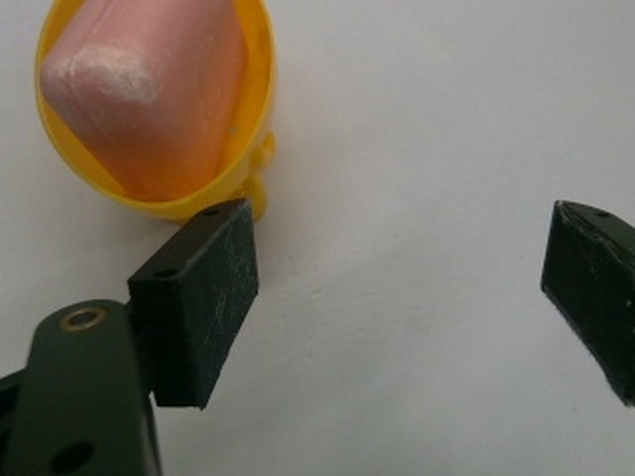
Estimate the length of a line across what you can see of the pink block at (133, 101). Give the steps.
Real size: about 5.4 cm
Endpoints: (46, 101), (235, 101)
Size in the image = 235 - 46 = 189 px
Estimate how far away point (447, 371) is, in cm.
16.1
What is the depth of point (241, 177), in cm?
13.6
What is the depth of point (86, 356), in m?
0.06
